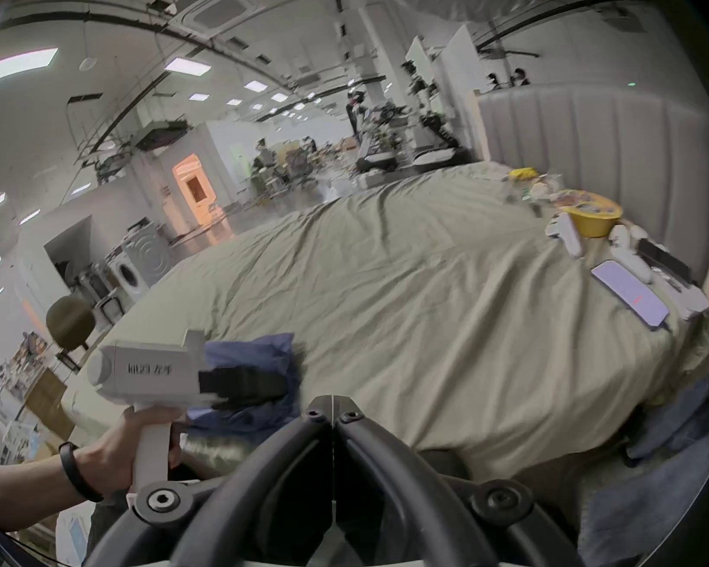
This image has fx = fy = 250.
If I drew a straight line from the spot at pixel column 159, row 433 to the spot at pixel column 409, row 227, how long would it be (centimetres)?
65.1 centimetres.

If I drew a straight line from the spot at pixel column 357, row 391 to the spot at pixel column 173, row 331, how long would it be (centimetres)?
57.5 centimetres.

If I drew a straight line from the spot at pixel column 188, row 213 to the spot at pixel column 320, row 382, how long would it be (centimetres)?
850.1 centimetres.

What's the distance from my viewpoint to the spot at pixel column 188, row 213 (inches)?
256.6 inches.

